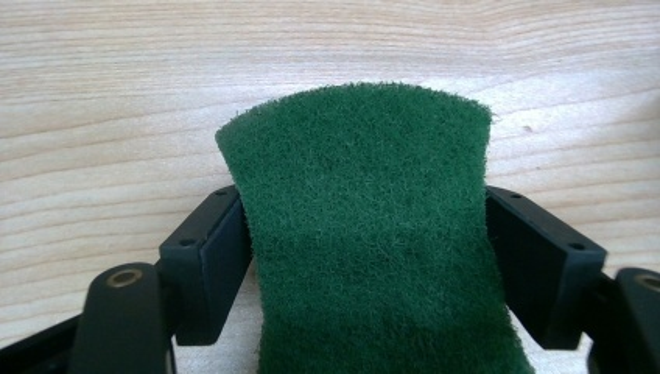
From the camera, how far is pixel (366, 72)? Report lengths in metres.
approximately 0.122 m

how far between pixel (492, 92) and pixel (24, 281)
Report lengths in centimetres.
approximately 17.1 cm

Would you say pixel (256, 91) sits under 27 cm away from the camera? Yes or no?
yes

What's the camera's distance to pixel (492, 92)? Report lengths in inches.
approximately 4.8 in

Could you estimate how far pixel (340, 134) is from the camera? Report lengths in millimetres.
approximately 76 mm

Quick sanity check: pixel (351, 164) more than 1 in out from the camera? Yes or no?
yes

